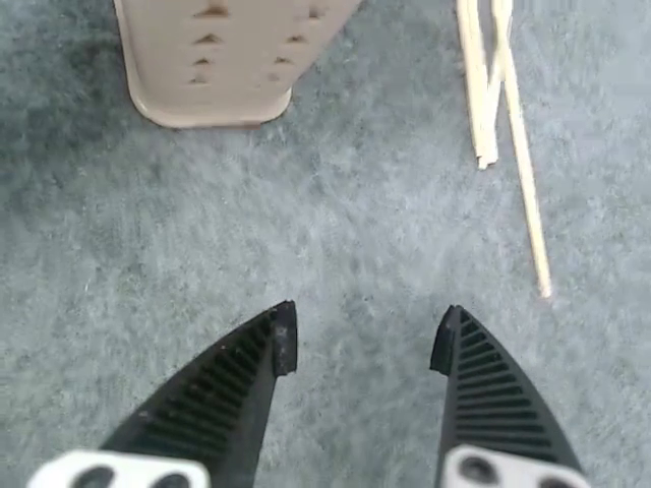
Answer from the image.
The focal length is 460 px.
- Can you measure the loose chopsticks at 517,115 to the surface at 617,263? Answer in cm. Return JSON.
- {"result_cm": 11.5}
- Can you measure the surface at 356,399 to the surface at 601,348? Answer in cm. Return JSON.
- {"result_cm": 16.5}
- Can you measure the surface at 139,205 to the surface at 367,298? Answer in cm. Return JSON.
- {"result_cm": 11.6}
